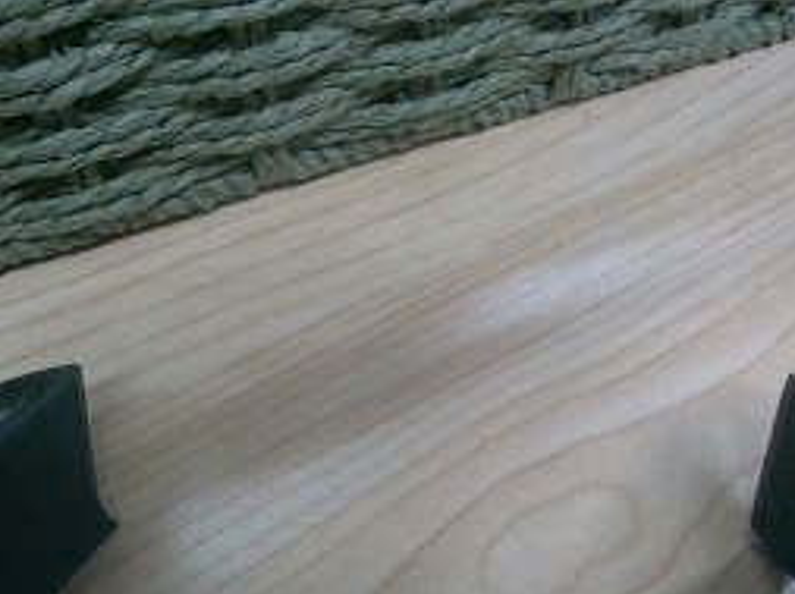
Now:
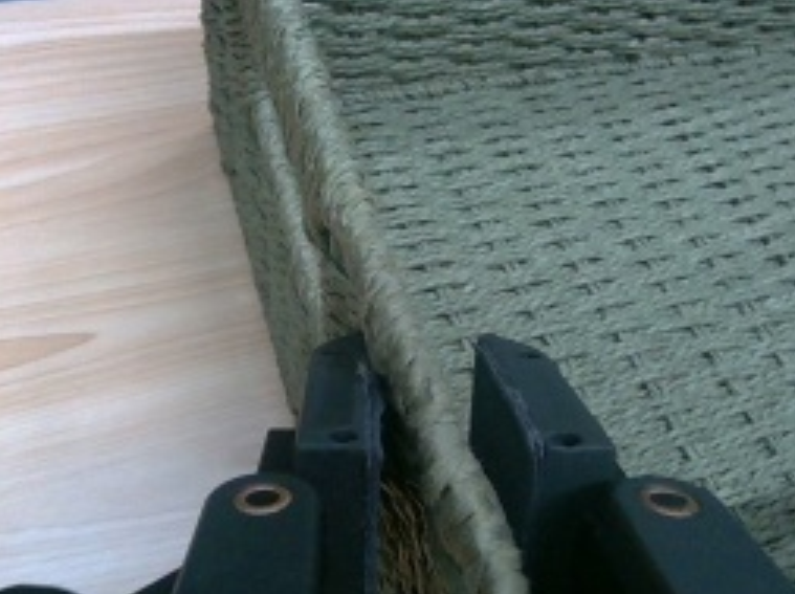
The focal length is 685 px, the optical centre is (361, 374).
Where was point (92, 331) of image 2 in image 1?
out of view
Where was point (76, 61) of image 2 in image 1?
out of view
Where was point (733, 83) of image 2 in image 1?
out of view
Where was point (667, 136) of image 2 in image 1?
out of view
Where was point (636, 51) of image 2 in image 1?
out of view
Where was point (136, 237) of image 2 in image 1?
out of view
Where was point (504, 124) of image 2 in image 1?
out of view
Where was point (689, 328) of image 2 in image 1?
out of view
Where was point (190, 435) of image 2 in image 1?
out of view
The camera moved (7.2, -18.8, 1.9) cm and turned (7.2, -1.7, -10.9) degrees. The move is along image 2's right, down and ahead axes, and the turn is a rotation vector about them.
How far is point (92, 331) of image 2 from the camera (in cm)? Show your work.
Same point in image 1: out of view, so can't triangulate
Depth by eye ≈ 21.8 cm
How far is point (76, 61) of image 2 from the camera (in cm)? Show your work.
Same point in image 1: out of view, so can't triangulate
Depth by eye ≈ 29.0 cm
